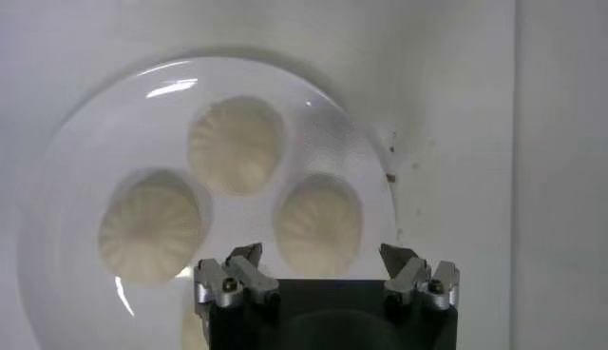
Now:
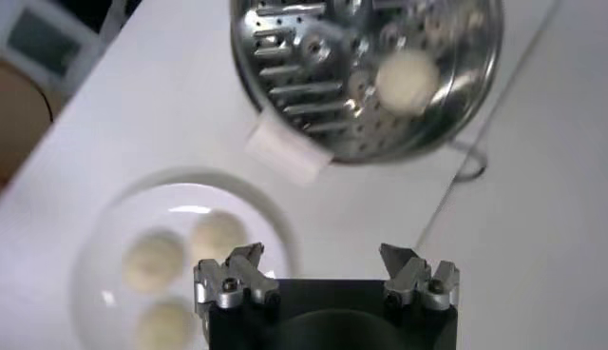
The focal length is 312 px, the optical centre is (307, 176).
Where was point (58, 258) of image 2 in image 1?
out of view
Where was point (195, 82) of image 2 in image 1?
out of view
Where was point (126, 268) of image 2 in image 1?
[65, 266]
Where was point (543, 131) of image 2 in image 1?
out of view
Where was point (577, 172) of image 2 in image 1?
out of view
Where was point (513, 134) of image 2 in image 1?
out of view
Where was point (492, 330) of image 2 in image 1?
out of view
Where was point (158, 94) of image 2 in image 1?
out of view
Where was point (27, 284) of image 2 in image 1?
out of view
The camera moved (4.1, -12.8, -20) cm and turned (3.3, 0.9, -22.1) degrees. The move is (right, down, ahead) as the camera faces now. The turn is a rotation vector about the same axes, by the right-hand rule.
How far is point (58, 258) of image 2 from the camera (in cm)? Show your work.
Match in image 1: out of view, so can't triangulate
Depth: about 44.2 cm
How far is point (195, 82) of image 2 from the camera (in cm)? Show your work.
Match in image 1: out of view, so can't triangulate
Depth: about 47.6 cm
